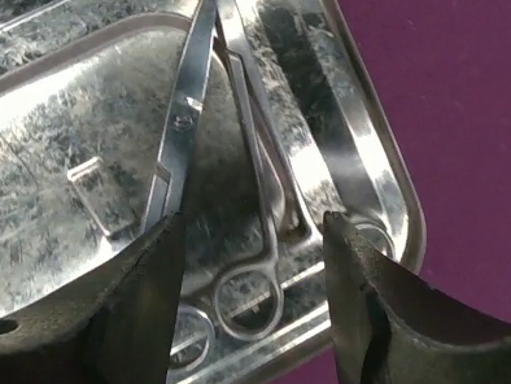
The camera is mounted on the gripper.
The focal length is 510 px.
Find the distance between the tray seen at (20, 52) and the camera.
a) 4 inches b) 6 inches
Answer: b
is the tray on the gripper's right side
a) No b) Yes
Answer: a
